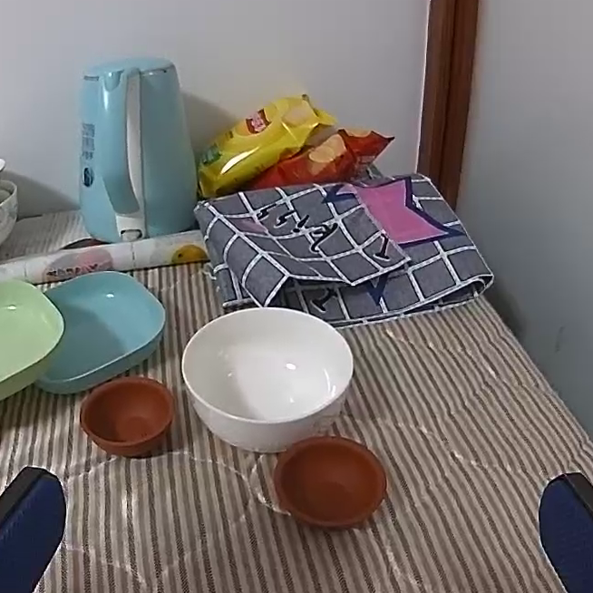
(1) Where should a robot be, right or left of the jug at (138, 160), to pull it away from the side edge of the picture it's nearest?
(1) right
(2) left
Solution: (1) right
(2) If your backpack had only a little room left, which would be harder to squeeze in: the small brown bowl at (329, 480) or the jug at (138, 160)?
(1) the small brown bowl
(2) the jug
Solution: (2) the jug
